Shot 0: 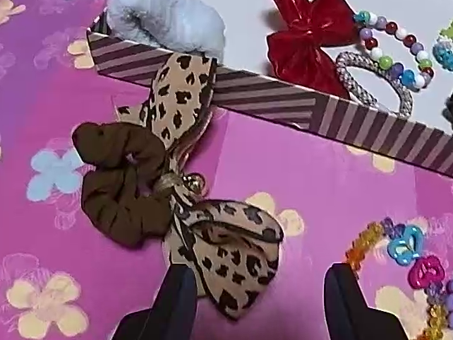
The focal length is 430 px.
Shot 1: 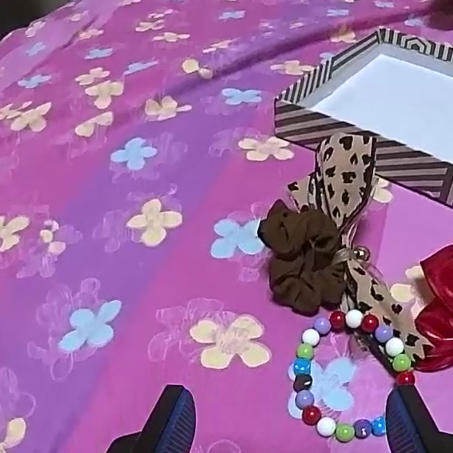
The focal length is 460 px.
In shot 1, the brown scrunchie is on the right.
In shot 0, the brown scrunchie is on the left.
